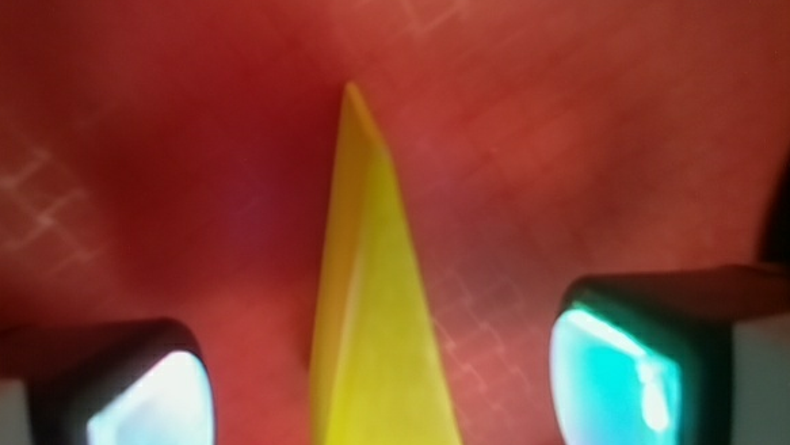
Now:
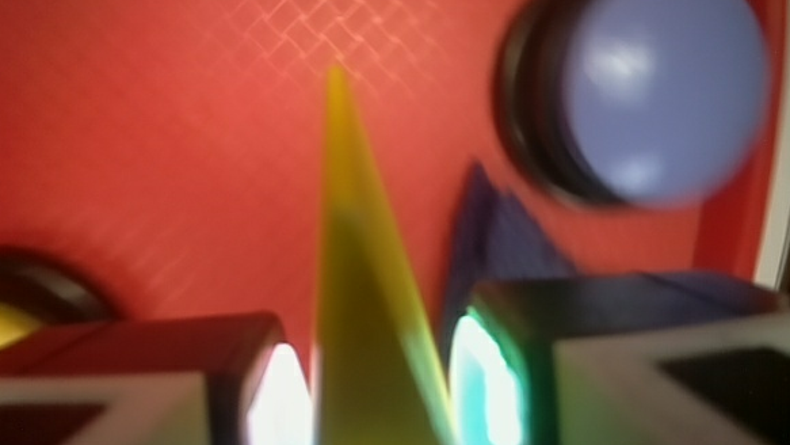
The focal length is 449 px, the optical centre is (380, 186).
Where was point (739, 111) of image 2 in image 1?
out of view
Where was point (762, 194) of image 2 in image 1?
out of view
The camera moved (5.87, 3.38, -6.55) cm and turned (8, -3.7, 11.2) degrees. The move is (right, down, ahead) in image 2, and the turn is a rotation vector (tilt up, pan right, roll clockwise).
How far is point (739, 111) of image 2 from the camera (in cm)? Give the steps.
Match in image 1: out of view, so can't triangulate
Depth by eye ≈ 12.6 cm
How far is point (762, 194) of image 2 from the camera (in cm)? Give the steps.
Match in image 1: out of view, so can't triangulate
Depth by eye ≈ 15.3 cm
